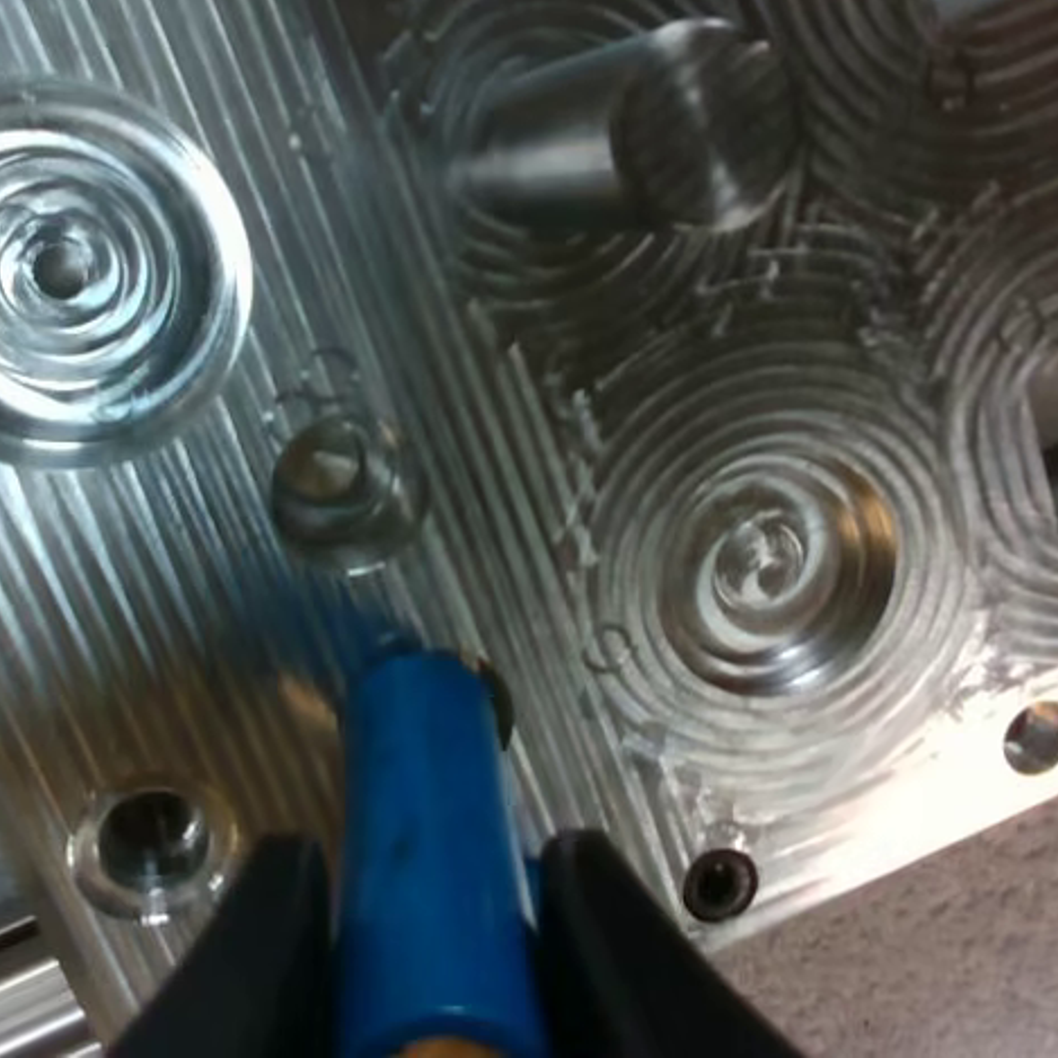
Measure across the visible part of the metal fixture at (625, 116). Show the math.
Real span ≈ 1.5 cm
Edge pixels: (624, 42), (627, 227)
Apparent span = √((627 − 624)² + (227 − 42)²) = 185 px
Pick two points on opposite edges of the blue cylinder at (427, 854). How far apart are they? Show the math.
Real span ≈ 1.4 cm
Edge pixels: (344, 854), (515, 854)
Apparent span = 515 − 344 = 171 px
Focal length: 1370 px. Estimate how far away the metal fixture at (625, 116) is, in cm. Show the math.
Distance = focal length × real span ÷ apparent span = 1370 × 1.5 ÷ 185 = 11.1 cm
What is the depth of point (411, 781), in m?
0.120
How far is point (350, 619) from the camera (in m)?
0.159
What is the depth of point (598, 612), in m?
0.165
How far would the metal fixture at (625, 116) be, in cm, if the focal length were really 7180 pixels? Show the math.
Distance = focal length × real span ÷ apparent span = 7180 × 1.5 ÷ 185 = 58.2 cm
